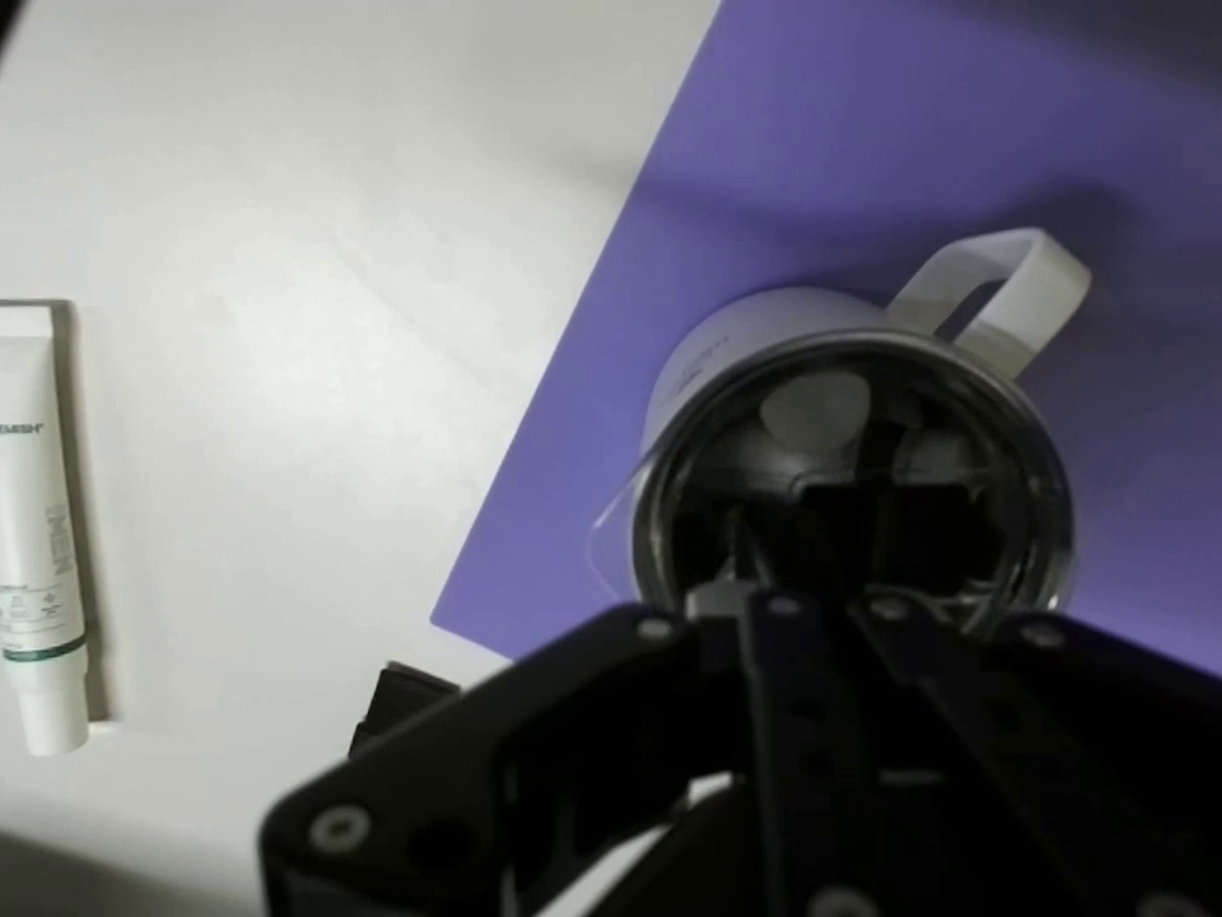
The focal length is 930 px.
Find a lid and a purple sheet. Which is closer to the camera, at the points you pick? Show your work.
Lid: pixel (55, 708), depth ≈ 29.8 cm
Purple sheet: pixel (1164, 129), depth ≈ 24.6 cm
Compare the depths: 24.6 < 29.8
Closer: purple sheet
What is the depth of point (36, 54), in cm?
26.1
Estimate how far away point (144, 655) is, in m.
0.31
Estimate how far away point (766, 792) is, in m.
0.08
